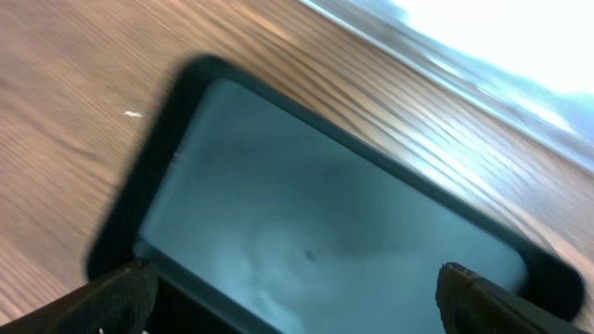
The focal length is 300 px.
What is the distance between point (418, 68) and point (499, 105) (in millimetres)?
55

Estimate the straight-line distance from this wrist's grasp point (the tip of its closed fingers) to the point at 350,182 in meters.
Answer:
0.124

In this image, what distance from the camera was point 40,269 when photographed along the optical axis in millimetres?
268

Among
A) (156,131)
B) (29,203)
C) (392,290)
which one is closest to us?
(392,290)

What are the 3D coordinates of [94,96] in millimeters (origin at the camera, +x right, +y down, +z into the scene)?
(-165, -58, 241)

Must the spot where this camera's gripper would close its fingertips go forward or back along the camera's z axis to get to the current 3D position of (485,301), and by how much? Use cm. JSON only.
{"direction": "back", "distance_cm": 2.3}

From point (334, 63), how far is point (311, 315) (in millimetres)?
184

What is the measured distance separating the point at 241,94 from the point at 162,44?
73mm

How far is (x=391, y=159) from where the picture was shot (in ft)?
0.676

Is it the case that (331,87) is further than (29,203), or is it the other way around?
(29,203)

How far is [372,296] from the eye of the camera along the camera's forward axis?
0.216 metres

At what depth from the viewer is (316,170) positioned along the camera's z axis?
0.214 m

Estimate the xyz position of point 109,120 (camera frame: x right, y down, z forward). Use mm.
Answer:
(-153, -39, 241)

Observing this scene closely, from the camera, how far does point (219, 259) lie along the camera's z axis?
0.770 ft

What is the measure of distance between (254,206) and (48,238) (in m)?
0.194

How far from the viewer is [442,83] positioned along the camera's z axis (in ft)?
0.638

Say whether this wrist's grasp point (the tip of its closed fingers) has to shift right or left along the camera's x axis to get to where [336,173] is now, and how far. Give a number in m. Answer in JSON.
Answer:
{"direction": "right", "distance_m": 0.028}

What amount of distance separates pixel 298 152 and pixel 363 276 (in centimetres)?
10.0

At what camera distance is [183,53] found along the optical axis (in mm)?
225

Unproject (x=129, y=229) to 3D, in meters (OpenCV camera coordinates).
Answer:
(-0.139, 0.051, 0.247)

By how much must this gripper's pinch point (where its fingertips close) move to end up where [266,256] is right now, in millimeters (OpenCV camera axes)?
(-23, 33, 132)

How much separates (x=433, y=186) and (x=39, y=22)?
0.331 meters

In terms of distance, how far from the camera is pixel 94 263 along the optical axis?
257 millimetres

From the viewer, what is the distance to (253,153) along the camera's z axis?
0.222 m

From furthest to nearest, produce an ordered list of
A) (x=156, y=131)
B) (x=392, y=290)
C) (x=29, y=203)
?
(x=29, y=203) → (x=156, y=131) → (x=392, y=290)

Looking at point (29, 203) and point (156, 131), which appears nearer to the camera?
point (156, 131)

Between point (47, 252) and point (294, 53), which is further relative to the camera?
point (47, 252)
